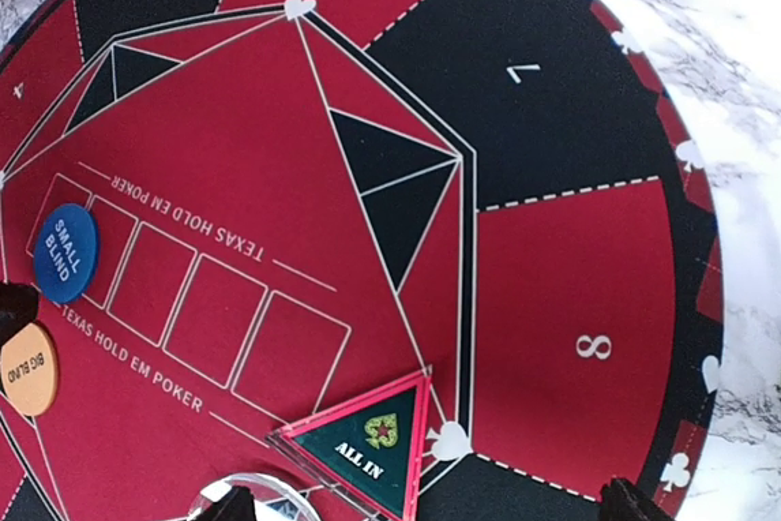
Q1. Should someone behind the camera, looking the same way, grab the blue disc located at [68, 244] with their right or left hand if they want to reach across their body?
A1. right

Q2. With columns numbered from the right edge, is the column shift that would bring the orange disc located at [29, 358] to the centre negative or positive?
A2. negative

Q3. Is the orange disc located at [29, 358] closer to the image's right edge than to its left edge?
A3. no

